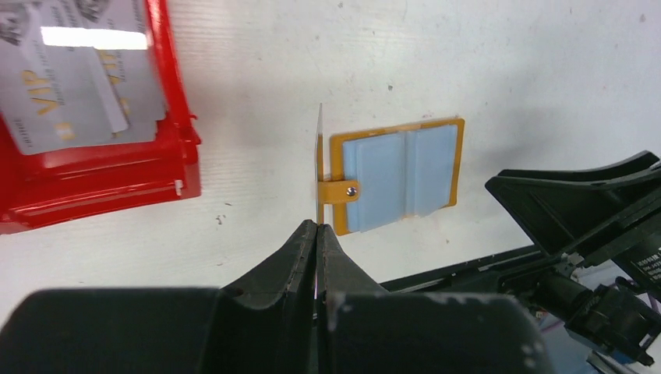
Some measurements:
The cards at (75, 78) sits 0.193 metres from the gripper's fingertips.
